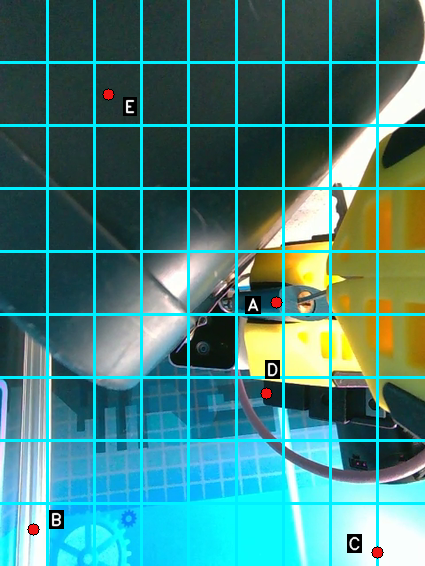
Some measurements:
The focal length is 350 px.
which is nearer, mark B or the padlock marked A the padlock marked A
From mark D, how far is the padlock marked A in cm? approximately 10.3 cm
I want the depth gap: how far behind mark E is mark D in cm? approximately 14.8 cm
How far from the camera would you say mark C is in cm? approximately 65.2 cm
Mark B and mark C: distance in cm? approximately 64.9 cm
